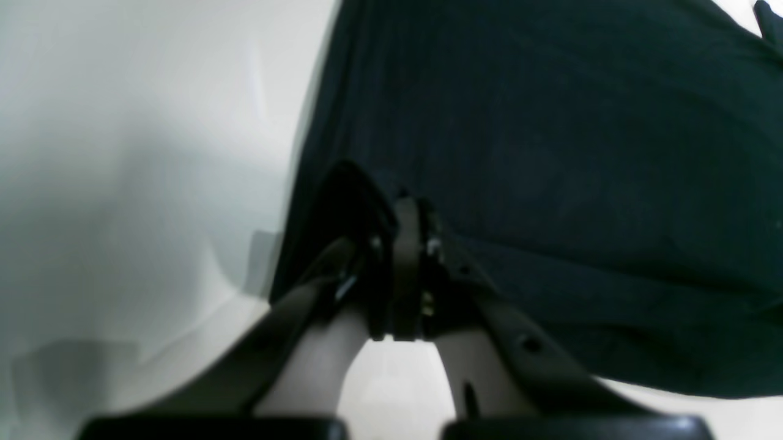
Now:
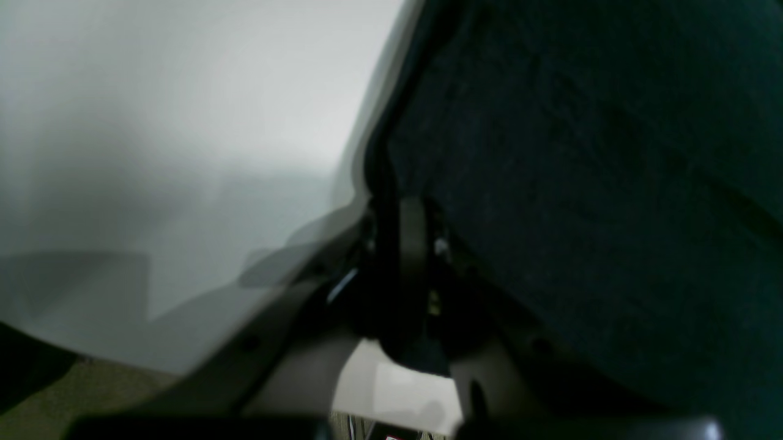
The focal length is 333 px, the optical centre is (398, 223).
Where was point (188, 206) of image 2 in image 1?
out of view
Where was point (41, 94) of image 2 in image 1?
out of view
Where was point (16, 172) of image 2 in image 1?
out of view
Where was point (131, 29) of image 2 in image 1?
out of view
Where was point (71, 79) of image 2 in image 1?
out of view
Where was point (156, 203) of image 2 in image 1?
out of view
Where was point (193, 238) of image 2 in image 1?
out of view
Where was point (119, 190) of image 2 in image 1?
out of view
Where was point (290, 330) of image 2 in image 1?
on the gripper
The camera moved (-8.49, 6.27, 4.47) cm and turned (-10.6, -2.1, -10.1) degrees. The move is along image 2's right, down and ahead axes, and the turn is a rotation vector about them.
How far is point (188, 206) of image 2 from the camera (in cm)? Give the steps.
Same point in image 1: out of view, so can't triangulate
Depth ~ 10.4 cm
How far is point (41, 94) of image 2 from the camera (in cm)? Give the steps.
Same point in image 1: out of view, so can't triangulate
Depth ~ 9.5 cm
